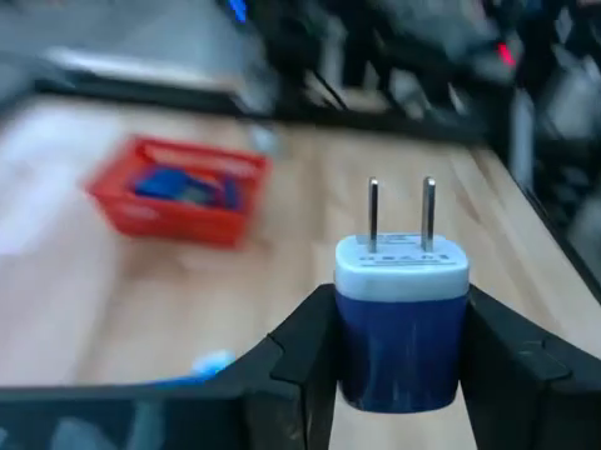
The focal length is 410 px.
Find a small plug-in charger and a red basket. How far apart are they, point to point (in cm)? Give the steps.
Small plug-in charger: at (401, 276), depth ≈ 8.3 cm
Red basket: at (143, 216), depth ≈ 38.1 cm
Gap across the image ≈ 21.3 cm
Depth gap = 38.1 - 8.3 = 29.8 cm
Distance = √(gap across the image² + depth gap²) = √(21.3² + 29.8²) = 36.6 cm
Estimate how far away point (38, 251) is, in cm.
36.7
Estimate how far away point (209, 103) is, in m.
0.629
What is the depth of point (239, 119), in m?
0.632
